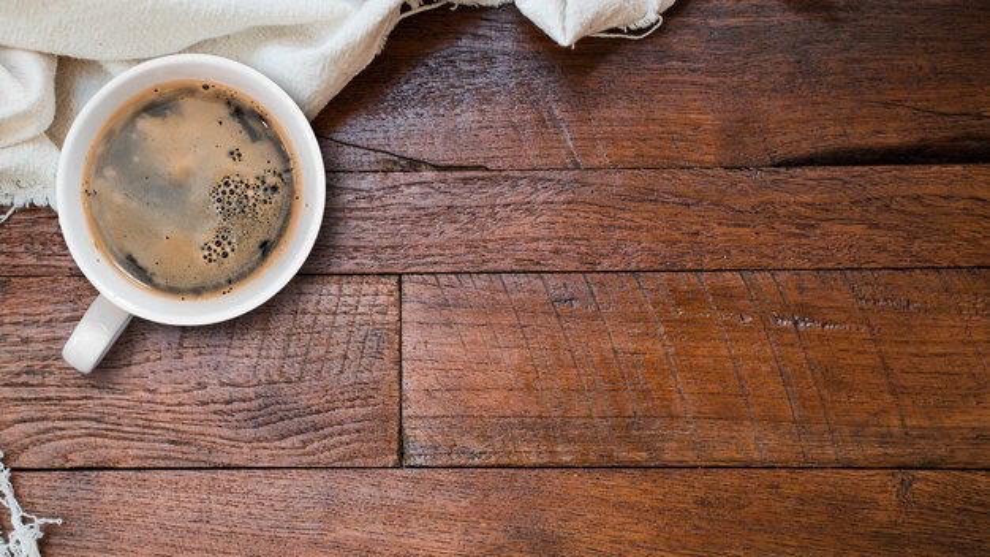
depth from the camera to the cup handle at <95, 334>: 467mm.
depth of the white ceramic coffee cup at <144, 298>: 474mm.
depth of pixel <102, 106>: 470mm.
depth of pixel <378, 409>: 493mm.
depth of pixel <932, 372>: 498mm.
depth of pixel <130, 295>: 471mm.
